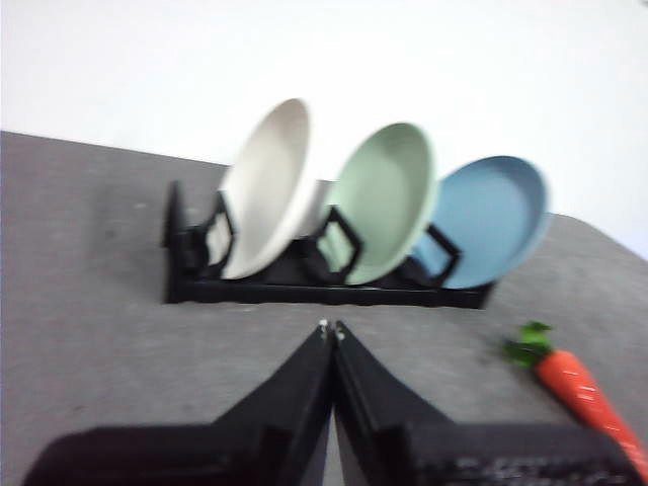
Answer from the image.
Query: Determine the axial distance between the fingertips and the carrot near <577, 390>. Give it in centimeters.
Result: around 28.4 cm
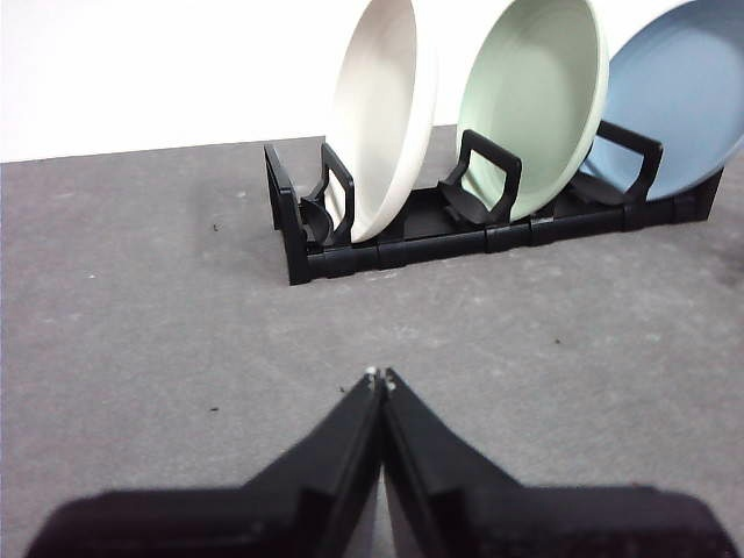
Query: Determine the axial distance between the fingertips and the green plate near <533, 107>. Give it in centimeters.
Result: around 40.4 cm
